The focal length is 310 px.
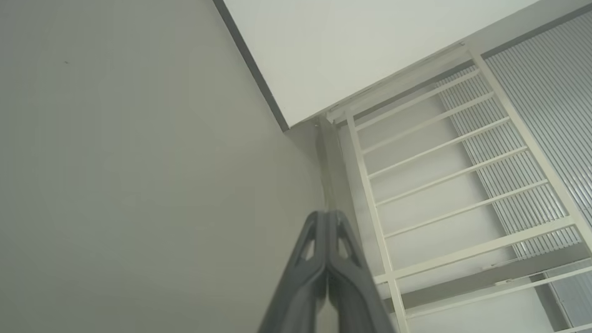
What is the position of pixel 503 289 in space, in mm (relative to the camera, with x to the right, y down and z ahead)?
(736, 443, 988)

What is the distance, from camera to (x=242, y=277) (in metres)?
0.87

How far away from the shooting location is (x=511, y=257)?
3.286 feet

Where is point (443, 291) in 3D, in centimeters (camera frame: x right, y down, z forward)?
(56.0, 48.1, 109.2)

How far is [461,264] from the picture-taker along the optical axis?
3.564 feet

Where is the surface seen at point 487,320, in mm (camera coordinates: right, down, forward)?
(676, 549, 986)

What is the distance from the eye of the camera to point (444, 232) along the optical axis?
115.9 centimetres

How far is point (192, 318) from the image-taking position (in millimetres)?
697

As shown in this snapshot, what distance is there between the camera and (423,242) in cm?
119.1

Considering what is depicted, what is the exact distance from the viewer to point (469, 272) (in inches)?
41.89

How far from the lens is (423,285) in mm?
1139

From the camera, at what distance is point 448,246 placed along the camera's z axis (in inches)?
44.61
